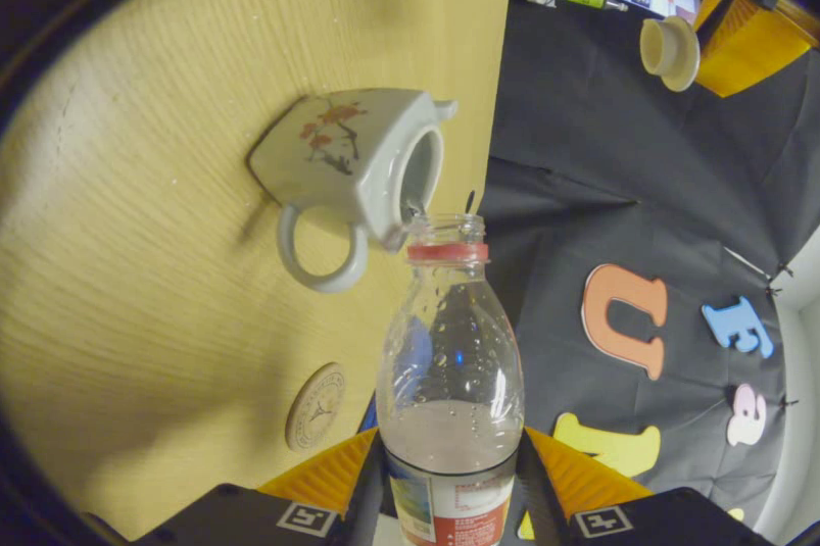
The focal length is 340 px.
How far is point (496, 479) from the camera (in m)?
0.115
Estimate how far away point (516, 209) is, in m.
0.750
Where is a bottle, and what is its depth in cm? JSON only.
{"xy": [448, 371], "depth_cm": 11.1}
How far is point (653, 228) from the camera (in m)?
0.723
